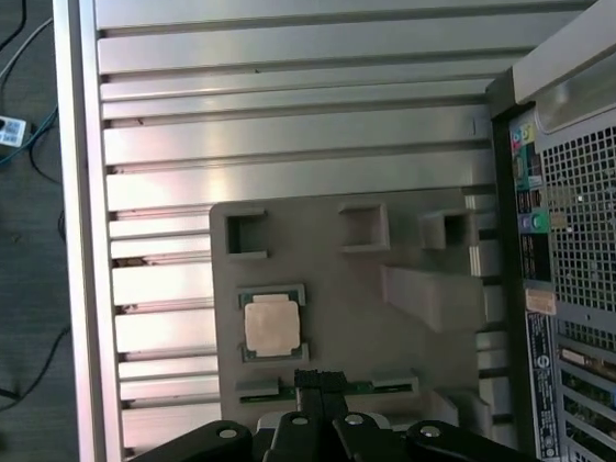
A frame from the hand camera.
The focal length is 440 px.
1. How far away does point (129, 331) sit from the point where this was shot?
about 0.361m
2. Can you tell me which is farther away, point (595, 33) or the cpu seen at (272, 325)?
the cpu seen at (272, 325)
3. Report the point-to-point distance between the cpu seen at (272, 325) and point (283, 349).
about 0.021m
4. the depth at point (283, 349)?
about 0.348m
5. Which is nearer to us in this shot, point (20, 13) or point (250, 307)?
point (250, 307)
